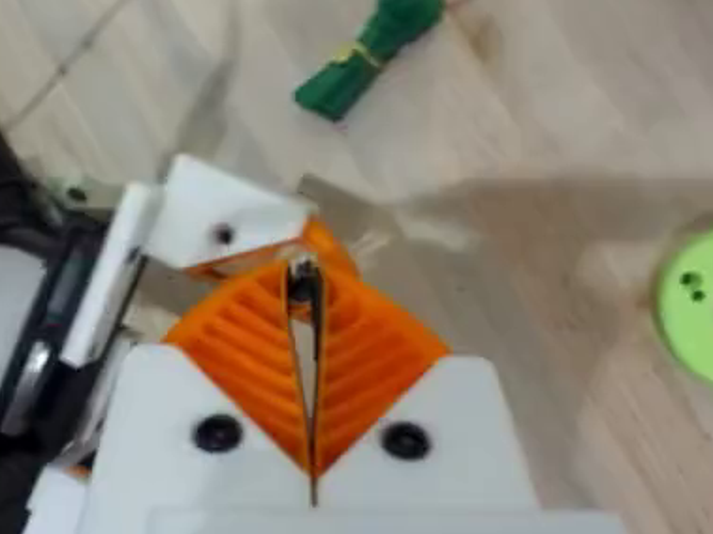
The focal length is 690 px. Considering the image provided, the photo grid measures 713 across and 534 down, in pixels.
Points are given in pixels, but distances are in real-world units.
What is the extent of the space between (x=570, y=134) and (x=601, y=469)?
7.62 inches

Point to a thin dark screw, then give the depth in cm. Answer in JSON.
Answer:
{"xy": [301, 284], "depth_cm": 19.0}

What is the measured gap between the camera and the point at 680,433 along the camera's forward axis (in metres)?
0.41

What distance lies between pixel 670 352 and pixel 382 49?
23.4cm

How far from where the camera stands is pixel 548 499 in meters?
0.42

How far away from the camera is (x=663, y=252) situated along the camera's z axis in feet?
1.30

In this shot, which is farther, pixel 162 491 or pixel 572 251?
pixel 572 251

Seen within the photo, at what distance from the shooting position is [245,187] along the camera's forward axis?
24.2 cm

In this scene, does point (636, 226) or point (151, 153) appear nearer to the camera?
point (636, 226)

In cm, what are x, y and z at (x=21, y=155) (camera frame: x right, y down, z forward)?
(-22.7, -7.6, 44.7)

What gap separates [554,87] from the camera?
0.40 m

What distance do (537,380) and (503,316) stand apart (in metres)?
0.04

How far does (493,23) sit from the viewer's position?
39.5cm

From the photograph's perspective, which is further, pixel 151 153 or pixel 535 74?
pixel 151 153

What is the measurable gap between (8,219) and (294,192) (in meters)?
0.19

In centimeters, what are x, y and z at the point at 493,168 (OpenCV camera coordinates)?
(7.8, -5.7, 40.4)

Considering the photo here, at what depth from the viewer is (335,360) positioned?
0.17 meters

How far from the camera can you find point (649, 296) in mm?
400
